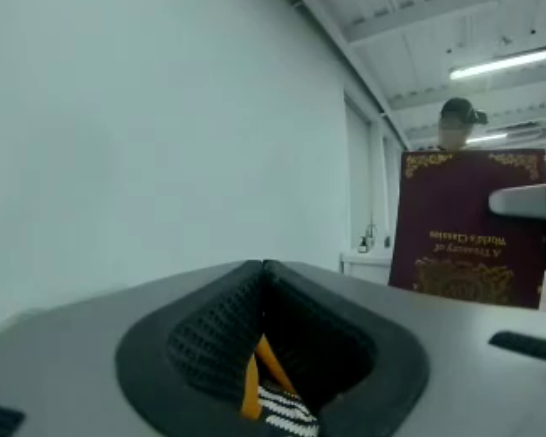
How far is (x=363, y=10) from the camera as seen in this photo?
1790 millimetres

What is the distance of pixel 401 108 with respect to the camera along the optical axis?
3622 millimetres

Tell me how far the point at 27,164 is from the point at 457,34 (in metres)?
3.63

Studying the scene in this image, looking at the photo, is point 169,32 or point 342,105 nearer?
point 169,32

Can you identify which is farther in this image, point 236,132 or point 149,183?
point 236,132

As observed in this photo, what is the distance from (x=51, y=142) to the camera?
55.9 cm

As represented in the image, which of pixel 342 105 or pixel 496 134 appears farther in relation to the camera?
pixel 496 134

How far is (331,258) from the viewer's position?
2.15 m

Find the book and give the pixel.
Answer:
[465,238]

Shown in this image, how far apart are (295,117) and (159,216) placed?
46.08 inches

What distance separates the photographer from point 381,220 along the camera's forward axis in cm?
402.1

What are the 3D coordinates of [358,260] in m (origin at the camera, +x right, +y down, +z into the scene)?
(0.714, 0.375, 2.184)

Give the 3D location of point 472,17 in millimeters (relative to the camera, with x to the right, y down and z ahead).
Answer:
(2138, -1878, 1684)

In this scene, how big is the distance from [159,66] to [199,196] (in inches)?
21.57

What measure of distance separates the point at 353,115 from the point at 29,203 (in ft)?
11.75

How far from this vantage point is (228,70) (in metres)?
1.10

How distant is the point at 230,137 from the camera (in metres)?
1.14

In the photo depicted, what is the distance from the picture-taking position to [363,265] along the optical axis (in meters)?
2.18
